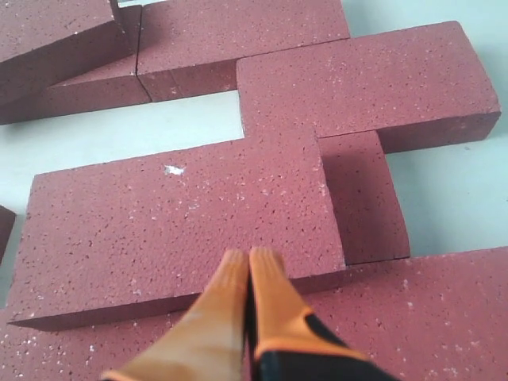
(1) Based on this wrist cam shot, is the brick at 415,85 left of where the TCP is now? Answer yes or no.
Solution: No
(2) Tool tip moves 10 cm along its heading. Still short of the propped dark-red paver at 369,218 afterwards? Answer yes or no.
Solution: Yes
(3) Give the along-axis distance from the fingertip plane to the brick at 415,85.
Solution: Around 279 mm
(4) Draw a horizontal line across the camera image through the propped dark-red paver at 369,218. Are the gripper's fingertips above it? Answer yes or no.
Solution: No
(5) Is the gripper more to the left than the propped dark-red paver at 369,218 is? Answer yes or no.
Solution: Yes
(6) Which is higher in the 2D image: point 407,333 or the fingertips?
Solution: The fingertips
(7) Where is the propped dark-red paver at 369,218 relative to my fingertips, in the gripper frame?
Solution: 98 mm right, 75 mm down, 186 mm forward
